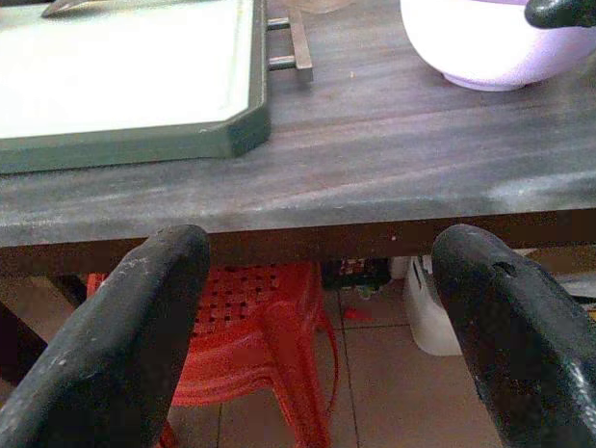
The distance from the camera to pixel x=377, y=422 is 79.3 cm.
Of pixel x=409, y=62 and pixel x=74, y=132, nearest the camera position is pixel x=74, y=132.
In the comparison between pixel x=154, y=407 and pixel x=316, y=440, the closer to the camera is pixel x=154, y=407.
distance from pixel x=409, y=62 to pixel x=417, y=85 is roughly 3.9 cm
